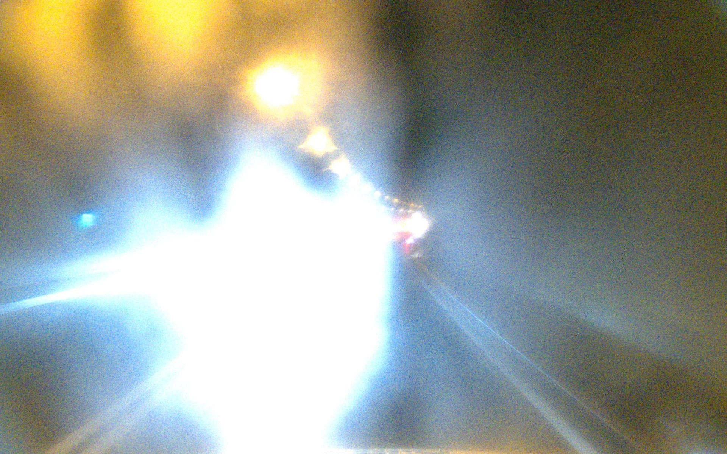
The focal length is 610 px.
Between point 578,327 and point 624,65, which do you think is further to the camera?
point 578,327

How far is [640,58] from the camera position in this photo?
277 inches

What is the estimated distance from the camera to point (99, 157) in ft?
52.7

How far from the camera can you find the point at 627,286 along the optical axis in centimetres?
758

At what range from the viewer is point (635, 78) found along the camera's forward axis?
7343 mm

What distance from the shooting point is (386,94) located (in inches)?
682

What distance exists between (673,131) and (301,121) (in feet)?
50.8

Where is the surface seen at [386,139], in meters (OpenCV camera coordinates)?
(0.72, -3.52, 26.85)

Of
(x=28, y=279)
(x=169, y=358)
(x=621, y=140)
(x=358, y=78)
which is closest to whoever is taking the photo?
(x=169, y=358)

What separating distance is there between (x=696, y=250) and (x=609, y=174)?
2.32 metres

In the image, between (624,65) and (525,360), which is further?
(624,65)

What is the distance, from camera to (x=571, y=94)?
9401mm

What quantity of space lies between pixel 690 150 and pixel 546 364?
101 inches

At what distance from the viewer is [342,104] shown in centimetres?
1907

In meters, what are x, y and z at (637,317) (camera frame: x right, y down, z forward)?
(3.14, 1.06, 7.17)

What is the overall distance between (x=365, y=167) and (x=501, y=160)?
84.1 ft

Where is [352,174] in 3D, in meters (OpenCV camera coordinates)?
(-1.20, -3.29, 42.98)

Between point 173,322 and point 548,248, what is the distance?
21.2ft

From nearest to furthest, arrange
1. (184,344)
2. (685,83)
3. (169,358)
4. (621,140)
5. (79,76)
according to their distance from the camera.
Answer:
(685,83)
(169,358)
(184,344)
(621,140)
(79,76)

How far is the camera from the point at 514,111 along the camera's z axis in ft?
41.7

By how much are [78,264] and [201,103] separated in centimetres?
613

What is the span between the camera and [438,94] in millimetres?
17357

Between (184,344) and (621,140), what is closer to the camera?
(184,344)
